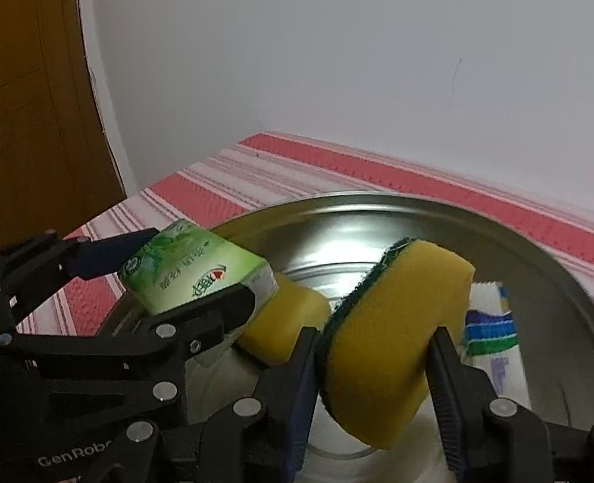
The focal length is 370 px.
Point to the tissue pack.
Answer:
(189, 268)

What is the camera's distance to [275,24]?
490 millimetres

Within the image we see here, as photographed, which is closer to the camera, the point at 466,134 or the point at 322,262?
the point at 322,262

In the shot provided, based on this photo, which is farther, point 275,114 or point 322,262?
point 275,114

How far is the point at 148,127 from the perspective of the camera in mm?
1005

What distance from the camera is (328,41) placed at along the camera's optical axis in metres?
0.441

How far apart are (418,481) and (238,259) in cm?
14.5

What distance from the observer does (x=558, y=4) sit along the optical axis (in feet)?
0.695

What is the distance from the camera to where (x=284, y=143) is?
1.920ft

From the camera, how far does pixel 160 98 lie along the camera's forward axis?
87.8 cm

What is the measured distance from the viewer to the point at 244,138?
0.693 meters

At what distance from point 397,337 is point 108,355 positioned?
3.98 inches

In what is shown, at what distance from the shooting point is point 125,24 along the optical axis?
85.7 cm

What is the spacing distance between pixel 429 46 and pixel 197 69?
529 mm

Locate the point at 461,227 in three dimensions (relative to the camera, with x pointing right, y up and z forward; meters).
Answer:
(0.116, 0.010, 0.245)

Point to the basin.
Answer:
(557, 329)

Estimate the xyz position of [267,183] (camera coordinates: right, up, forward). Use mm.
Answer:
(-39, 74, 473)

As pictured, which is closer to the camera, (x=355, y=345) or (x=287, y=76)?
(x=355, y=345)

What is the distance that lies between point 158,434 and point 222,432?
0.049 ft
